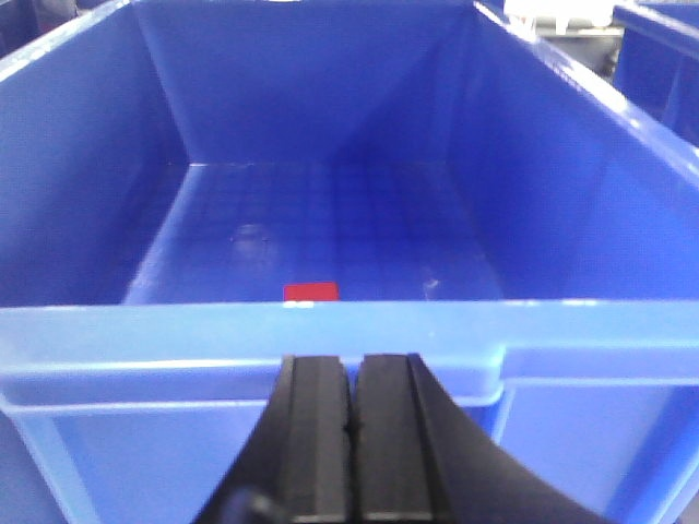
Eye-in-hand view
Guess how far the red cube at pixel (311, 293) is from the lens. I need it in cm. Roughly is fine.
It's about 36 centimetres away.
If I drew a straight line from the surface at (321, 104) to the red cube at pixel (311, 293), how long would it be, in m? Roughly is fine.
I'd say 0.28 metres.
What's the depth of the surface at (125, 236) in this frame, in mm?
Its depth is about 461 millimetres.
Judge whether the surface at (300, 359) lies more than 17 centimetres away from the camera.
No.
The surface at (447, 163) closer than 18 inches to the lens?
No.
